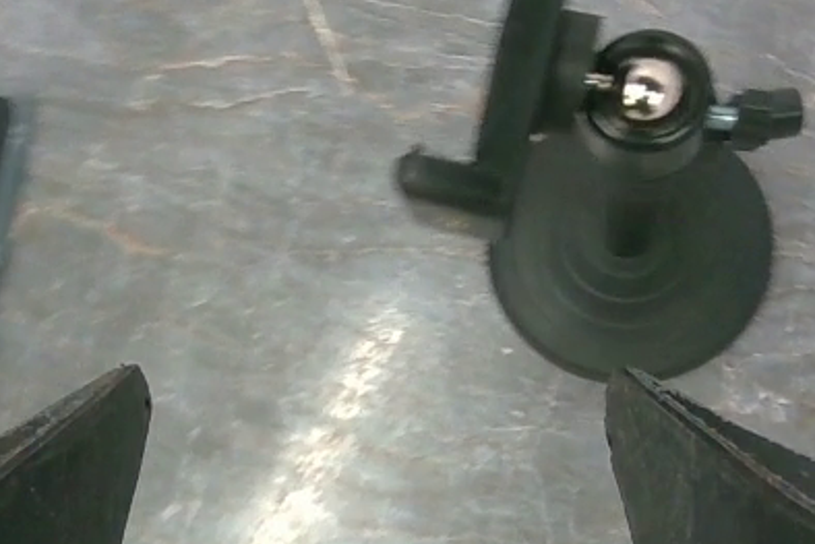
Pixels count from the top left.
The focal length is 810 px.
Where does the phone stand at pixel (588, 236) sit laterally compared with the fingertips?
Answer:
right: 8.4 centimeters
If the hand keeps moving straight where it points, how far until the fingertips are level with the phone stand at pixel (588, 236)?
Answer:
13.9 centimeters
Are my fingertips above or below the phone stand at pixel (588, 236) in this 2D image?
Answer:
below
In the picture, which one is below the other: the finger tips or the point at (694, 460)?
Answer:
the point at (694, 460)
